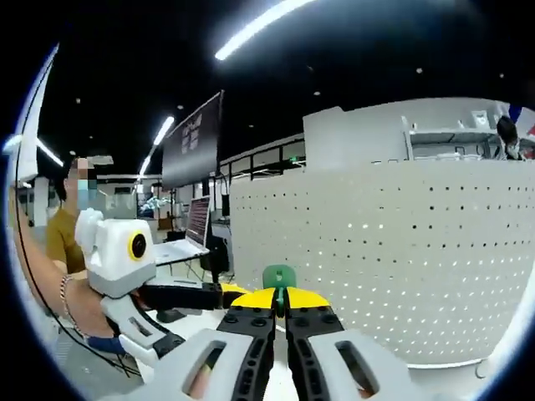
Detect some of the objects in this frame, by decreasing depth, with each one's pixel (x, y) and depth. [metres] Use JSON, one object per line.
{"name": "large black monitor", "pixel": [197, 221], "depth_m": 0.802}
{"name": "laptop", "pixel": [193, 246], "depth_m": 0.792}
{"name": "large black monitor", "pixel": [190, 152], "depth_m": 0.679}

